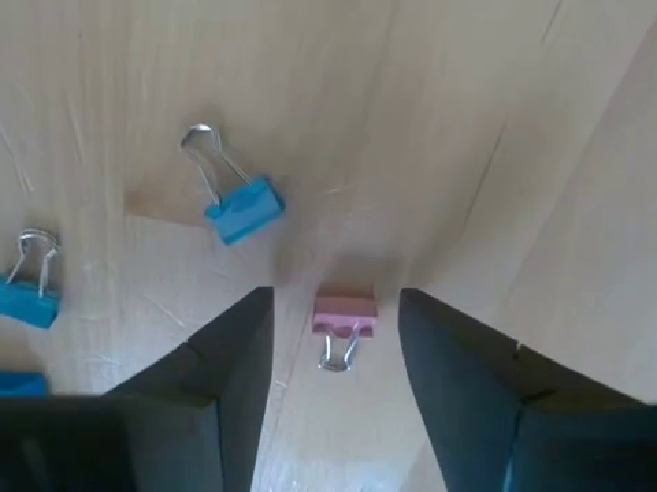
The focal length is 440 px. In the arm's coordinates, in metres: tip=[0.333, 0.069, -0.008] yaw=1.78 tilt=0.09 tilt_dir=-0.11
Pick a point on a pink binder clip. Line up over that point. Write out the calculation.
Pink binder clip: pixel (344, 317)
Going straight down, the gripper lands at: (337, 317)
Offset right in the image ~ 0.002 m
Offset up in the image ~ 0.001 m
Image right, in the arm's axes = (cos(yaw), sin(yaw)) = (cos(1.78), sin(1.78)) = (-0.208, 0.978)
Image up, in the arm's axes = (-sin(yaw), cos(yaw)) = (-0.978, -0.208)
Move = offset right * image right + offset up * image up = 0.002 * (-0.208, 0.978) + 0.001 * (-0.978, -0.208) = (-0.001, 0.002) m
Goal = tip + move = (0.333, 0.069) + (-0.001, 0.002) = (0.332, 0.071) m
Distance to move = sqrt((-0.001)**2 + 0.002**2) = 0.002 m
Already lined up (within 0.02 m)? 0.002 < 0.02, so yes
